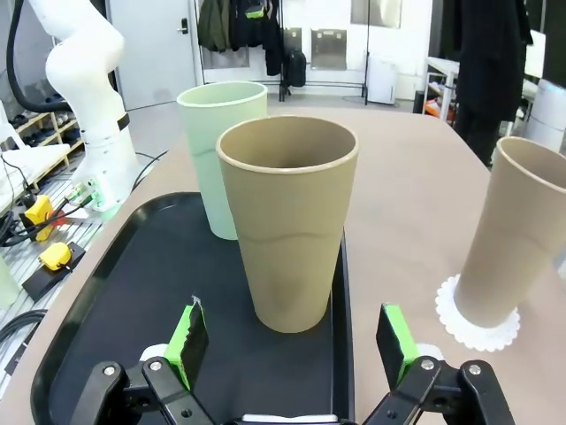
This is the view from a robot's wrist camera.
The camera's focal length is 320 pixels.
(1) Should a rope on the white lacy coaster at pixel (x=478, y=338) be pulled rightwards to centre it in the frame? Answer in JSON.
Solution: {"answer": "no"}
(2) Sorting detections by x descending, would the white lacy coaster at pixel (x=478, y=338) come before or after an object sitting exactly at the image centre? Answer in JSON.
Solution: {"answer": "before"}
